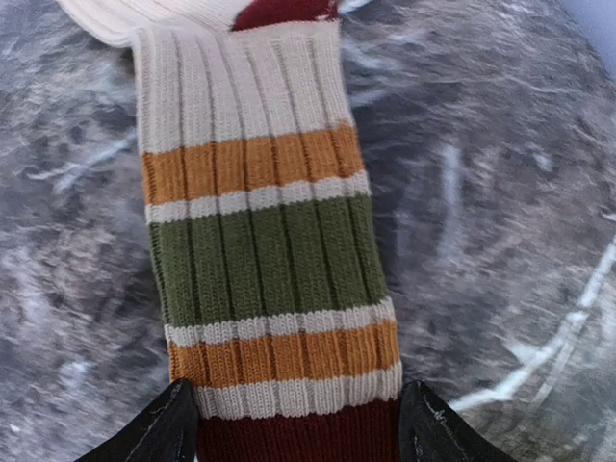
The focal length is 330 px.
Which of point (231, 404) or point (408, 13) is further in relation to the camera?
point (408, 13)

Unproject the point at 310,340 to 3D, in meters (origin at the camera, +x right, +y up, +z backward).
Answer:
(0.003, -0.032, -0.093)

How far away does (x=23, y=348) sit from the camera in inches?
3.76

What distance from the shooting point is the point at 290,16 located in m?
0.106

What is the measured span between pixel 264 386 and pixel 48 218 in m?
0.100

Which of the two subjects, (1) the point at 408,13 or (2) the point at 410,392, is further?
(1) the point at 408,13

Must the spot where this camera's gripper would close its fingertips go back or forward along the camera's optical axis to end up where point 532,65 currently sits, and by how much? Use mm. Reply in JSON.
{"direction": "forward", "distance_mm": 19}

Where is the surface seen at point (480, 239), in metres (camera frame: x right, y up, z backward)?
(0.064, -0.003, -0.104)

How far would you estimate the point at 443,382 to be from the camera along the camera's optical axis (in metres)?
0.099

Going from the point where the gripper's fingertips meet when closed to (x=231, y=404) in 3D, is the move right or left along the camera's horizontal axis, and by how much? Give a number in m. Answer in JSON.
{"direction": "left", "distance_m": 0.021}

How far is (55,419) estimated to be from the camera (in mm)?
93

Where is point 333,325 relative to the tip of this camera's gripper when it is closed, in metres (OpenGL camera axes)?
(0.010, 0.024, 0.000)

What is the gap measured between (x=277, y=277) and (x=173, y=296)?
32mm

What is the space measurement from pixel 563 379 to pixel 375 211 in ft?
0.369

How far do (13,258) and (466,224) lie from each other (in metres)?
0.174

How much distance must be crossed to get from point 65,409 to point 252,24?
165 millimetres

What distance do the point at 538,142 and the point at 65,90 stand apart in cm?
19.8

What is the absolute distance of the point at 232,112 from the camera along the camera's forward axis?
0.100m

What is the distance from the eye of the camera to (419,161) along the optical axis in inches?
4.17

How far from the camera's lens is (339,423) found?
91 mm

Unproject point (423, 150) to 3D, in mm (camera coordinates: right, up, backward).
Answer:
(43, 28, -106)

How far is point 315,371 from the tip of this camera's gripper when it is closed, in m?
0.011

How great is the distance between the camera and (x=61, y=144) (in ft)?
0.340

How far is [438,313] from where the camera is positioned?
0.101m
